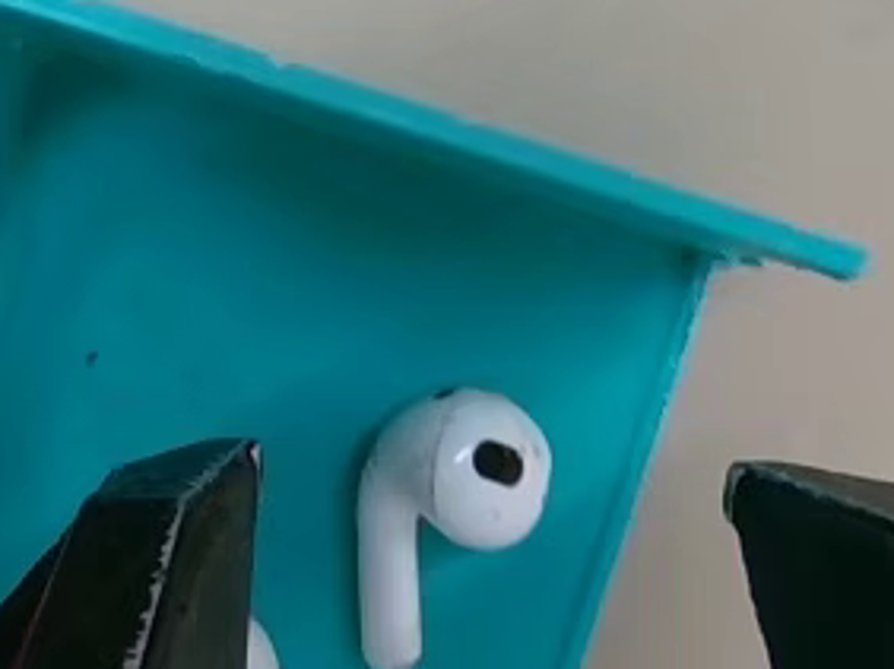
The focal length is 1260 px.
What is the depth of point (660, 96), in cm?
12.6
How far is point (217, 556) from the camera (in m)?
0.09
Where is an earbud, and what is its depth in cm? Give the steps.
Location: (461, 464)
Edges: (360, 594), (519, 409)
Size in pixels = sqrt((519 - 360)^2 + (594 - 409)^2) = 244 px
True size ≈ 2.5 cm
Depth = focal length * true size / size in pixels = 1260 * 2.5 / 244 = 12.9 cm
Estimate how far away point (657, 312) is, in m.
0.13
